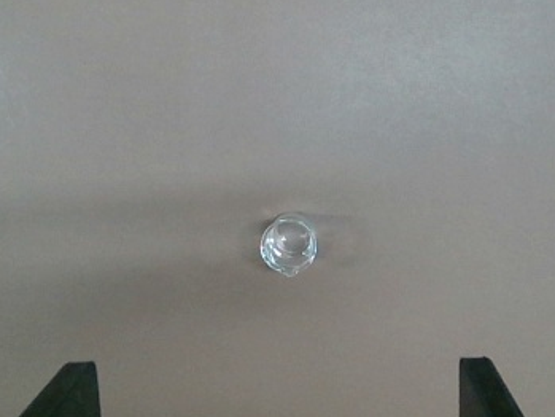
Of the spot at (263, 179) and the spot at (501, 387), which is a longer way from the camera? The spot at (263, 179) is the more distant one.
what is distance of the spot at (123, 280) to the camera 25.3 inches, roughly.
What depth does the camera see the spot at (21, 123) at? Somewhere near 24.8 inches.
Where along the depth axis is the spot at (70, 29), counting from the camera? The camera is 24.0 inches from the spot at (70, 29).
